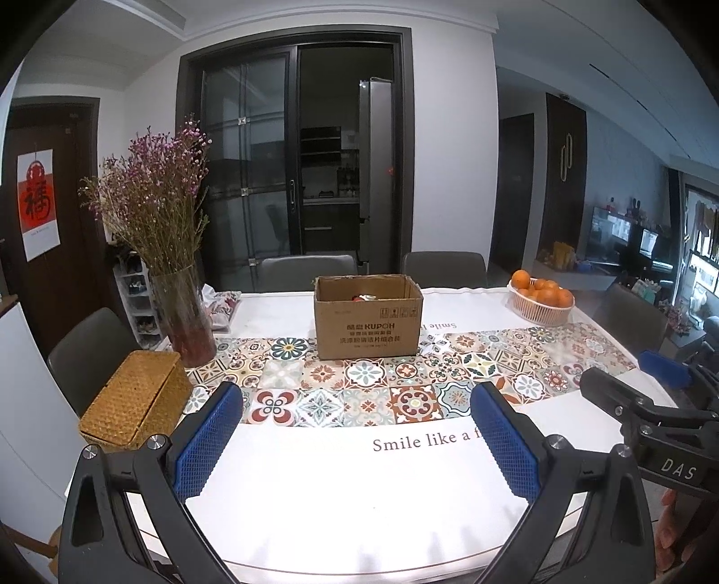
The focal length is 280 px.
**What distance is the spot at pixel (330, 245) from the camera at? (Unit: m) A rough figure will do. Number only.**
3.7

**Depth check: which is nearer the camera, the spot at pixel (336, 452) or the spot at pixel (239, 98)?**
spot at pixel (336, 452)

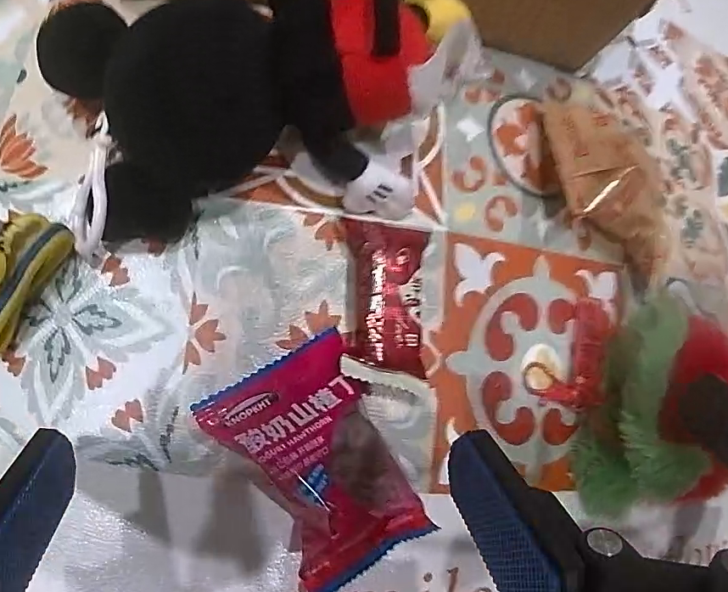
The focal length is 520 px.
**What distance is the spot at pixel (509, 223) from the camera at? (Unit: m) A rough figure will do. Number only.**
0.2

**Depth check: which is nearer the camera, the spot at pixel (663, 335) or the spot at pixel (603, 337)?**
spot at pixel (663, 335)

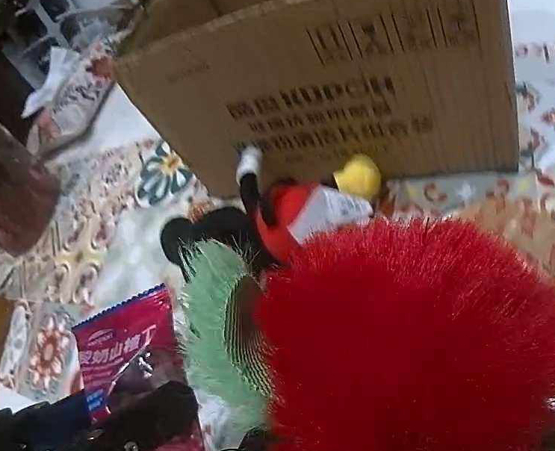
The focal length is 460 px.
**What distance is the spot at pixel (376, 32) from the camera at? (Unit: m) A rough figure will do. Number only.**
0.2

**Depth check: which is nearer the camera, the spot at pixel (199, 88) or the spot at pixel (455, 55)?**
spot at pixel (455, 55)

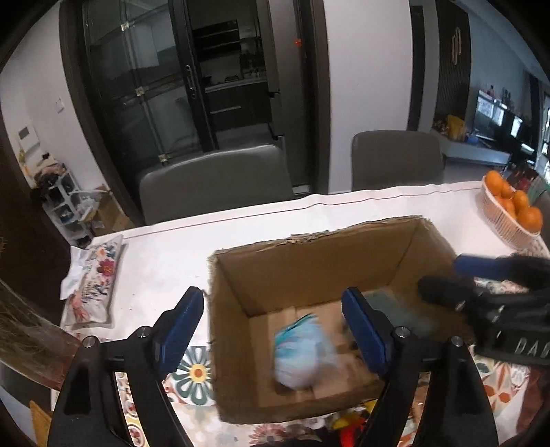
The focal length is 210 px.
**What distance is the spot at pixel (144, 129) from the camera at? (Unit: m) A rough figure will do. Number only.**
1.1

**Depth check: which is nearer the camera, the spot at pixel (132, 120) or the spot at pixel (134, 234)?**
spot at pixel (134, 234)

